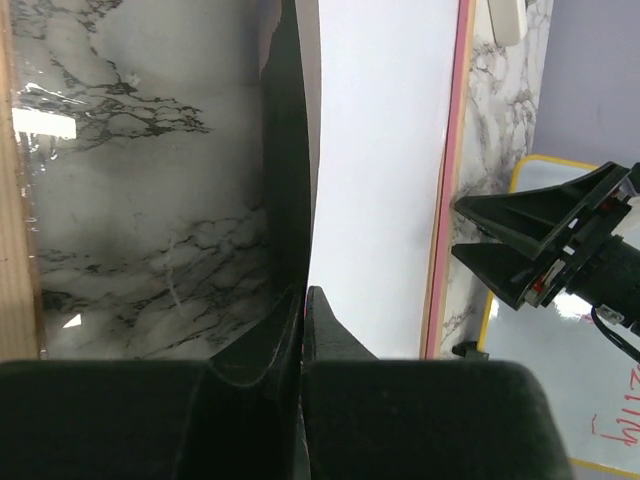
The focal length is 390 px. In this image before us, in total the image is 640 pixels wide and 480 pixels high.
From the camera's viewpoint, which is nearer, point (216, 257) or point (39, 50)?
point (39, 50)

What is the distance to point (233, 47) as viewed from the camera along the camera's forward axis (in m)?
0.184

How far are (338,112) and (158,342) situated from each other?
16.8cm

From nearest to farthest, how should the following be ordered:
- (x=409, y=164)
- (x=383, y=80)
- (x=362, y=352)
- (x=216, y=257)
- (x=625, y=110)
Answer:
1. (x=362, y=352)
2. (x=216, y=257)
3. (x=383, y=80)
4. (x=409, y=164)
5. (x=625, y=110)

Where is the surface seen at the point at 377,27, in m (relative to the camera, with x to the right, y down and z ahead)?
(0.037, -0.147, 0.263)

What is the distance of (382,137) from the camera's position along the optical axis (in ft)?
0.943

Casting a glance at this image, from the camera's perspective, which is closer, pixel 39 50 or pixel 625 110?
pixel 39 50

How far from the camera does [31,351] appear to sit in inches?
4.89

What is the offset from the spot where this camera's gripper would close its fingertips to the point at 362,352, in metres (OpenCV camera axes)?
(0.015, 0.004, -0.065)

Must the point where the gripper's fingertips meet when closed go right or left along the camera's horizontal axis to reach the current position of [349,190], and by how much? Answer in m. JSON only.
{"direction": "right", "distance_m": 0.025}

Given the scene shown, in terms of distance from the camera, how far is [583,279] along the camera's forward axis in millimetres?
312

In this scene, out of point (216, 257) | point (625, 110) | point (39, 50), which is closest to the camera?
point (39, 50)

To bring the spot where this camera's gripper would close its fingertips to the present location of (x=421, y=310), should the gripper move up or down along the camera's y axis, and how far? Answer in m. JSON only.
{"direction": "down", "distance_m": 0.046}

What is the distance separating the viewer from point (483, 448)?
2.9 cm

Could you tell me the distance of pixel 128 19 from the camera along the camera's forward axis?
0.148 meters

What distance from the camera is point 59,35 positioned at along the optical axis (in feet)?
0.437

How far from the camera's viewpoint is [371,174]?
0.934 ft

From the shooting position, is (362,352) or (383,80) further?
(383,80)

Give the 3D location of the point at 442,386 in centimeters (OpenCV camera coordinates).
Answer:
(1.0, 1.2, 3.2)

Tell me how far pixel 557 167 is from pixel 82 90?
0.492 metres

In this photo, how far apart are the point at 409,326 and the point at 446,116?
0.648 ft

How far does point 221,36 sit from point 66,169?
91 millimetres

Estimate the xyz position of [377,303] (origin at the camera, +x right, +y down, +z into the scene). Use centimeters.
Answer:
(4.4, 4.8, 32.0)

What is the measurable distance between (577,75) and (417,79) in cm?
41.6

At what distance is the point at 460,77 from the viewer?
1.091 ft

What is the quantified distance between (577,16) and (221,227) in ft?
2.144

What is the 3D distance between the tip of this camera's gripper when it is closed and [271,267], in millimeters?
77
